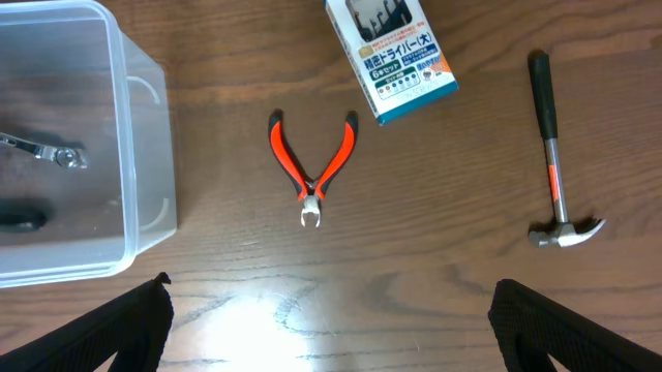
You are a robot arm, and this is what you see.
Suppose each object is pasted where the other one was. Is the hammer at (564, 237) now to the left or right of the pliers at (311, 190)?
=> Left
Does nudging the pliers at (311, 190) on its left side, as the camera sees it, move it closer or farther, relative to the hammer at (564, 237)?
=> Closer
